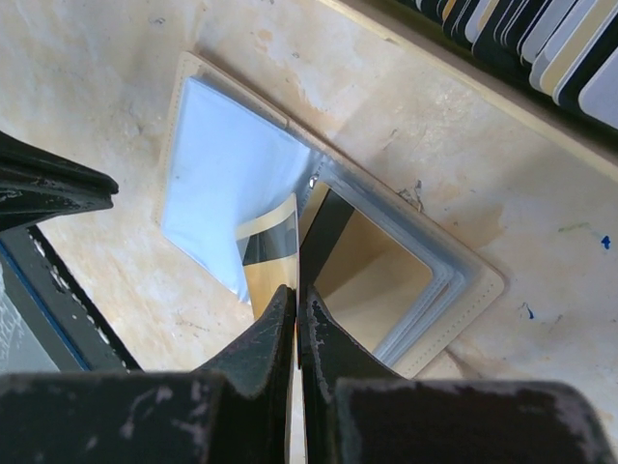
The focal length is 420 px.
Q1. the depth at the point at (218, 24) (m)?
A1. about 0.174 m

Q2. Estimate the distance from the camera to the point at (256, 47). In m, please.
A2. about 0.167 m

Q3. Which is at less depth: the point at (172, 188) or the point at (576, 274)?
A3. the point at (576, 274)

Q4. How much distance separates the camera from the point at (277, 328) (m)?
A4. about 0.099 m

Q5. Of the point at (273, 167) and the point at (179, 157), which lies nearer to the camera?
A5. the point at (273, 167)

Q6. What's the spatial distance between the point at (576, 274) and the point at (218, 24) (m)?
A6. about 0.164 m

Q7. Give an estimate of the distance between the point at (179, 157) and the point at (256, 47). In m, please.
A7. about 0.068 m

